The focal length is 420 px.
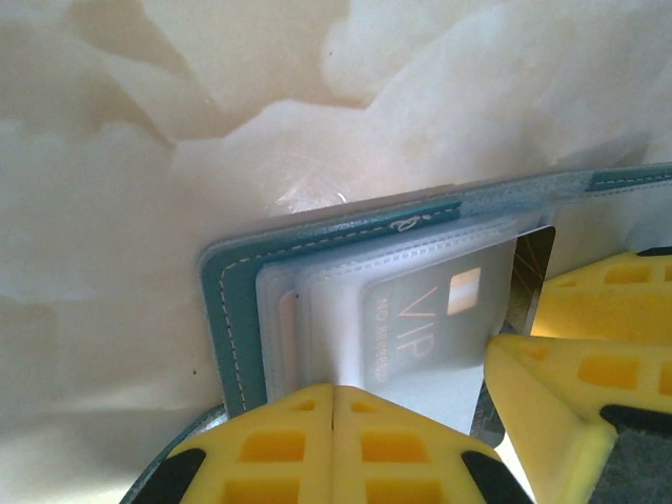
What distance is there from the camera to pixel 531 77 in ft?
0.293

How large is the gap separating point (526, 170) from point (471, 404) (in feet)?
0.228

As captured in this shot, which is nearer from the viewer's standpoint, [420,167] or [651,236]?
[420,167]

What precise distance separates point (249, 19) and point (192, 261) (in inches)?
1.61

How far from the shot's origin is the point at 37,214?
60 mm

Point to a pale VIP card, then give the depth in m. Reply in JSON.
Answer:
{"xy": [421, 330], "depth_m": 0.100}

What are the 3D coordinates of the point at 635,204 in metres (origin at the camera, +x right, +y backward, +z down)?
(0.091, -0.126, -0.014)

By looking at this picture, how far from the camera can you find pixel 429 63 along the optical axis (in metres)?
0.077

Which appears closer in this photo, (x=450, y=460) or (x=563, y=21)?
(x=450, y=460)

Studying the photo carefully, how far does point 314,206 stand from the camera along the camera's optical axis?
0.264 ft

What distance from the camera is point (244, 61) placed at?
63mm

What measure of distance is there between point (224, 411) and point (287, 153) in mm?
59

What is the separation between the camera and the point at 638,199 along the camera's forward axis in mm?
126

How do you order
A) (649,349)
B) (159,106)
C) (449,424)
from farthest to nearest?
(449,424) → (649,349) → (159,106)

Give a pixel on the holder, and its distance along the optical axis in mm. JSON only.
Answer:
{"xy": [227, 304], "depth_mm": 78}

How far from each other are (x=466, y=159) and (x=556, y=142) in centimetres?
2.8

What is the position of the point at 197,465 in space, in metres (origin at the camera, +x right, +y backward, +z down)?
(-0.020, -0.060, 0.031)

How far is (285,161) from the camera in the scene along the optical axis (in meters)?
0.074

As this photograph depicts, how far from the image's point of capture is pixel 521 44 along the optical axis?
0.084 m
